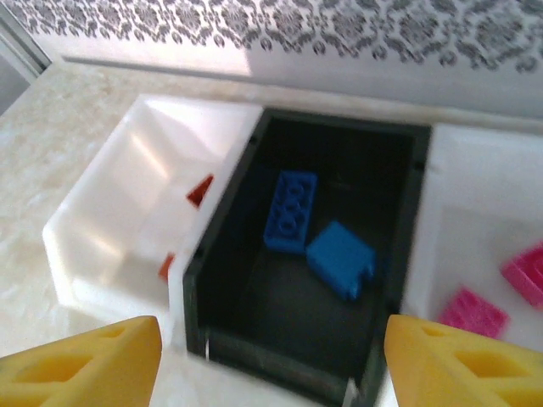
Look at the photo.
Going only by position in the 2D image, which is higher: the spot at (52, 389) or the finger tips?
The finger tips.
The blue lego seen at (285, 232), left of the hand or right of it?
Right.
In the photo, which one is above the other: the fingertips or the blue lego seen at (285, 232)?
The blue lego seen at (285, 232).
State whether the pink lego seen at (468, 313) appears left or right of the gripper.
Right.
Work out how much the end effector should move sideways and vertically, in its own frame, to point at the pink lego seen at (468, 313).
12.4 centimeters right; 7.8 centimeters down.
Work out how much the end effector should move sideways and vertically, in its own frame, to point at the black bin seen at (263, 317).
0.6 centimeters left; 11.1 centimeters down.
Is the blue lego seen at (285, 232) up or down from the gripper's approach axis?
Down.
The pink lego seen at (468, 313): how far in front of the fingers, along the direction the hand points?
8.9 centimeters.
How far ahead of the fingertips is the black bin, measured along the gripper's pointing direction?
12.0 centimeters.
